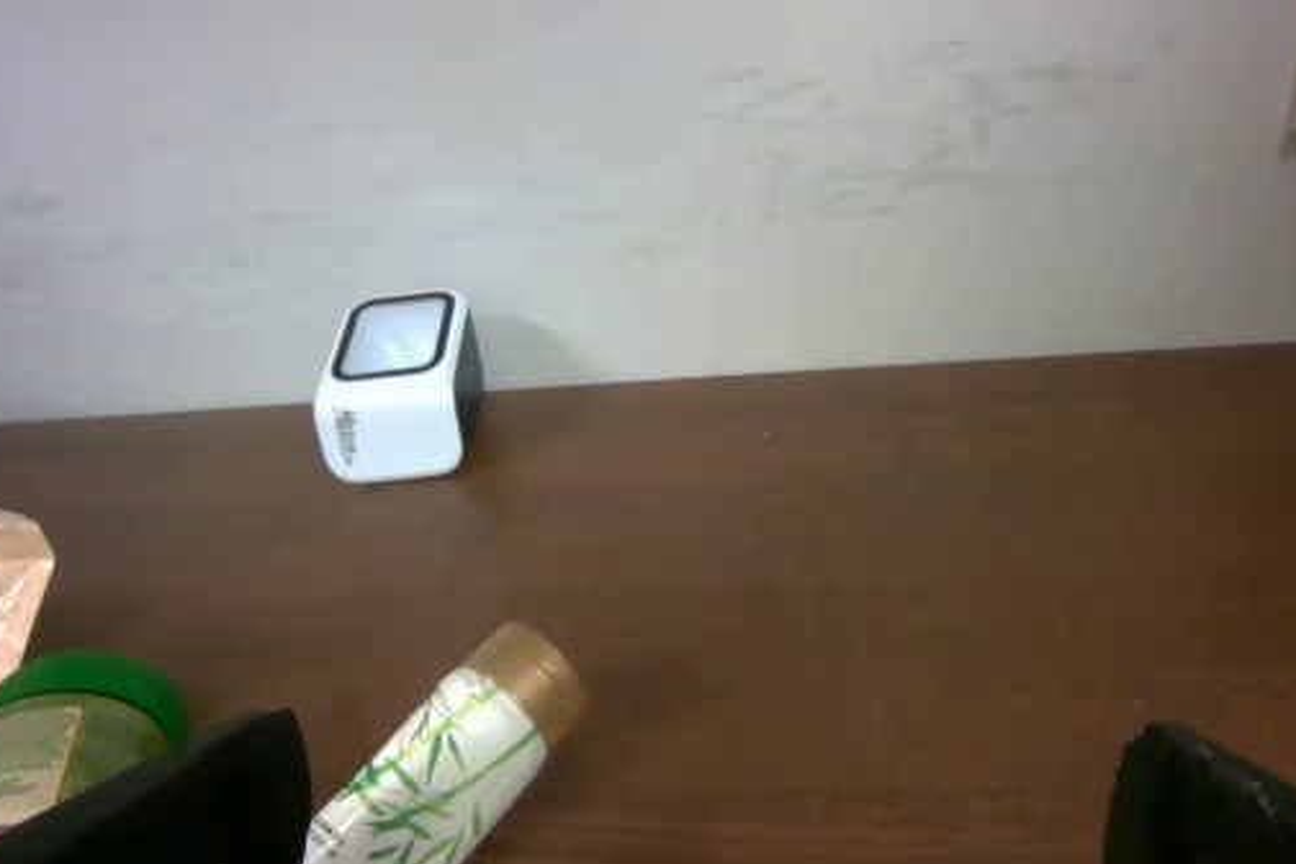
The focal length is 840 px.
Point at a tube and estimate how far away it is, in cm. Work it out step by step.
Pixel: (402, 824)
Endpoints: (374, 757), (471, 849)
Size in pixels = √((471 − 374)² + (849 − 757)²) = 134 px
Actual size ≈ 4.4 cm
Depth = focal length × actual size ÷ size in pixels = 840 × 4.4 ÷ 134 = 27.6 cm
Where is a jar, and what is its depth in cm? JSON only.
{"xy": [81, 716], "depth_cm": 28.0}
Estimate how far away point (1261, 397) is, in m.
0.523
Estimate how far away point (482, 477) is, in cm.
53.5
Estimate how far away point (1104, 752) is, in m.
0.300
